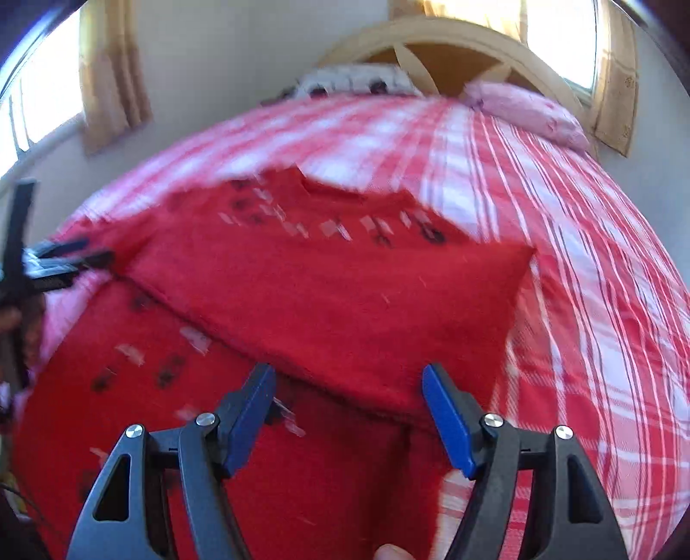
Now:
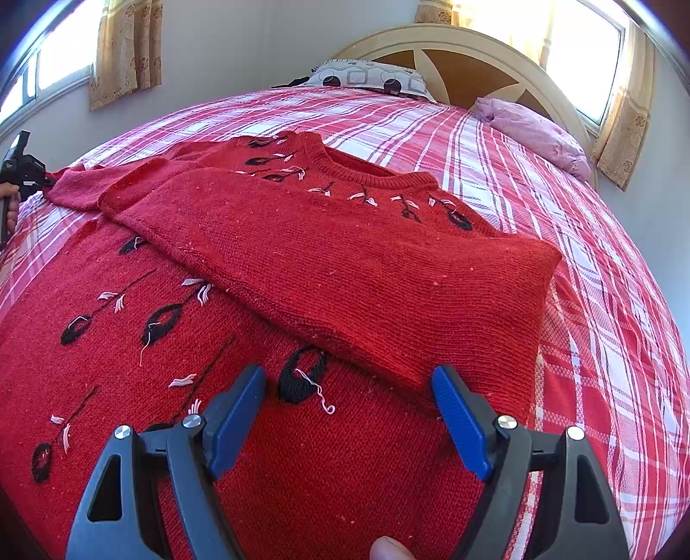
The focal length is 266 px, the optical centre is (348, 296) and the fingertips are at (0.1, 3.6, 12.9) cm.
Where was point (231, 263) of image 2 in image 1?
[220, 315]
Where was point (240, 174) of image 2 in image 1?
[225, 223]
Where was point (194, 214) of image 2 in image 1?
[188, 268]
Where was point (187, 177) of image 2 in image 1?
[180, 231]
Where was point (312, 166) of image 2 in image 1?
[290, 202]
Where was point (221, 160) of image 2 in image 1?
[209, 209]
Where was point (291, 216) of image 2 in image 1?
[267, 264]
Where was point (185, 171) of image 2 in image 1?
[178, 224]
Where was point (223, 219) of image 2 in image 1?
[212, 271]
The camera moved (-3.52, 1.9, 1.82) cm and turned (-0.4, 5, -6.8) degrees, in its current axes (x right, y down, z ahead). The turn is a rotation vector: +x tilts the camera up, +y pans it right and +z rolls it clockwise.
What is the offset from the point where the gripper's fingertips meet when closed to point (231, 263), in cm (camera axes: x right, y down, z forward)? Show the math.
In image 1: (220, 315)
Lens distortion: too large to triangulate
Depth by eye ≈ 13.9 cm
Right of the camera ≈ -6.6 cm
Down from the camera ≈ -1.9 cm
From the fingertips = (right, down, depth) − fingertips = (-6.6, -1.9, 13.9) − (0.1, 3.6, 12.9) = (-6.7, -5.5, 1.0) cm
If I closed now, would that point be between the fingertips? no
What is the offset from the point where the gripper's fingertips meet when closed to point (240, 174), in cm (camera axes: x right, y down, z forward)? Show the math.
In image 1: (225, 223)
Lens distortion: large, but it mostly cancels out here
Without the rotation = (225, 223) rotated by (0.4, -5, 6.8) degrees = (206, 202)
Shift in x = 206 − 240 = -34 px
Pixels from centre = 206 − 348 = -142 px
Depth = (focal length × move right − pixels from centre × move ahead) ÷ shift = (266 × (-3.52) − (-142) × 1.82) ÷ (-34) = (-936.32 − (-258.44)) ÷ (-34) = -677.88 ÷ (-34) = 19.9 cm
Right of the camera ≈ -9.3 cm
Down from the camera ≈ -10.5 cm
From the fingertips = (right, down, depth) − fingertips = (-9.3, -10.5, 19.9) − (0.1, 3.6, 12.9) = (-9.4, -14.1, 7.0) cm
If I closed now, would that point be between the fingertips? no
